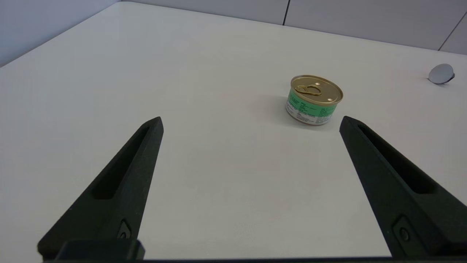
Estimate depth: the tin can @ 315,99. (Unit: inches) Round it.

11 inches

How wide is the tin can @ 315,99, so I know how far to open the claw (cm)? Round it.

6 centimeters

